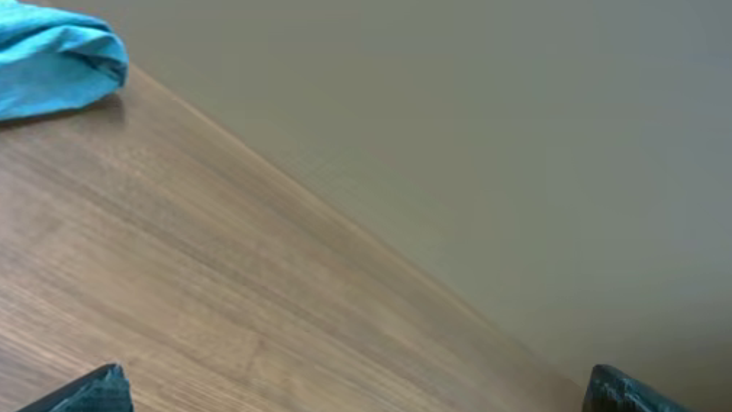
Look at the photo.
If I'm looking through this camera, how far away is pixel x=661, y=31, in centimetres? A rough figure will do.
Somewhere near 52 centimetres.
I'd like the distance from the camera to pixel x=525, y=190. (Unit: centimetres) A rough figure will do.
Roughly 62 centimetres from the viewpoint.
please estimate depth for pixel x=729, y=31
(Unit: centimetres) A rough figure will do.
52 centimetres or so.
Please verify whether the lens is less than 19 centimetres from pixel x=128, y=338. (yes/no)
no
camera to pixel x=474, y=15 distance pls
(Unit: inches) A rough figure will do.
I'd say 20 inches.
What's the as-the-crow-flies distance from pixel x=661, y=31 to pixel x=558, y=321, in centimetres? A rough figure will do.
Estimated: 43 centimetres.
